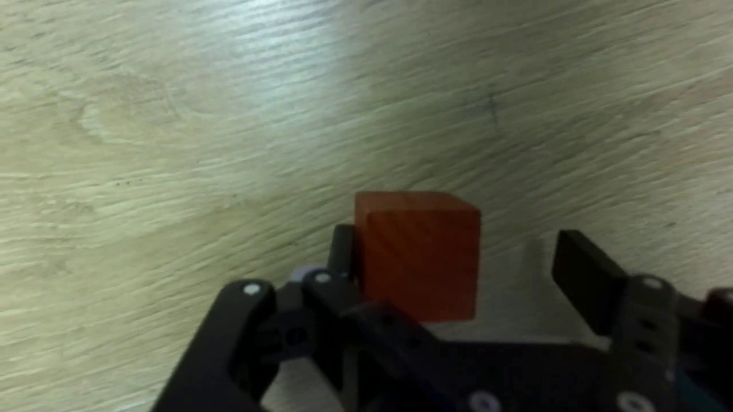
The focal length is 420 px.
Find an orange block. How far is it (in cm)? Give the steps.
Location: (421, 266)
Edge pixels: (359, 256), (479, 256)
Span in pixels = 479 − 359 = 120 px
True span ≈ 3.9 cm
Distance = focal length × true span / span in pixels = 420 × 3.9 / 120 = 13.7 cm
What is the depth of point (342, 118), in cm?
16.5
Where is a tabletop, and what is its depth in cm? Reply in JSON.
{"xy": [172, 143], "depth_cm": 15.9}
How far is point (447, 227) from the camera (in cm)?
13.5
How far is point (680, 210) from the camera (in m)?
0.189
